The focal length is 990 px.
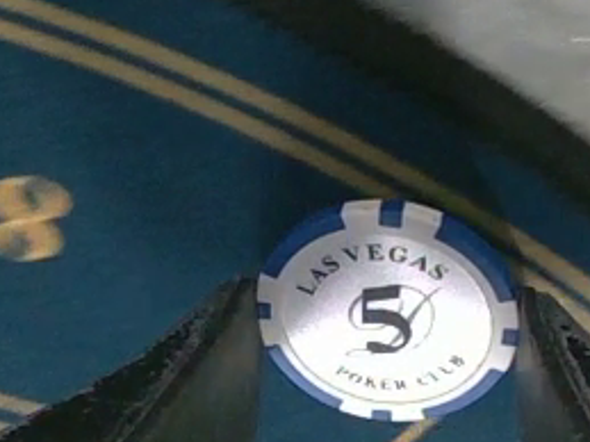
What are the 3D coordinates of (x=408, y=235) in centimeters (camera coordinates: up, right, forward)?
(-0.2, 1.7, 14.3)

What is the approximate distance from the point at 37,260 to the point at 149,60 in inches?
1.73

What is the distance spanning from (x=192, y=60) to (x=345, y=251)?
3.6cm

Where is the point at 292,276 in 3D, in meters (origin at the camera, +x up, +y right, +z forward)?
(-0.008, 0.000, 0.149)

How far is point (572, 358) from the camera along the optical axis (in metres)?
0.112

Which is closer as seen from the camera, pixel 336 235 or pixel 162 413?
pixel 162 413

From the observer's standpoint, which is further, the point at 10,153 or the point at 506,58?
the point at 10,153

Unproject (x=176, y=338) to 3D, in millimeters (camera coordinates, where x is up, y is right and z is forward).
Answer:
(-14, -14, 123)

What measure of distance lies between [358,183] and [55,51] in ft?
0.161

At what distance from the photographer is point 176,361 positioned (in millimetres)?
113

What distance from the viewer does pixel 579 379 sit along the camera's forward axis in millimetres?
104

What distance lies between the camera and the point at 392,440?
178 millimetres

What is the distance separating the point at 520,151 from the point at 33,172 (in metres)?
0.077

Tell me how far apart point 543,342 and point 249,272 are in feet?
0.182

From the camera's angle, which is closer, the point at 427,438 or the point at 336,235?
the point at 336,235

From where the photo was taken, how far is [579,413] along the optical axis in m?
0.095

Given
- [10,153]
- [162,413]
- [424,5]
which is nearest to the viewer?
[162,413]

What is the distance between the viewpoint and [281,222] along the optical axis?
15.9cm

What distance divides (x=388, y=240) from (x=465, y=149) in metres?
0.018

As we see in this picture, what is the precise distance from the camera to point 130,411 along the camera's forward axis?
98mm

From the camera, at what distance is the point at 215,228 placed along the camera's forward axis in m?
0.162

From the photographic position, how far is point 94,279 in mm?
173

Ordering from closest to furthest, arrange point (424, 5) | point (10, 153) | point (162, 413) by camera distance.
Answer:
point (162, 413), point (424, 5), point (10, 153)
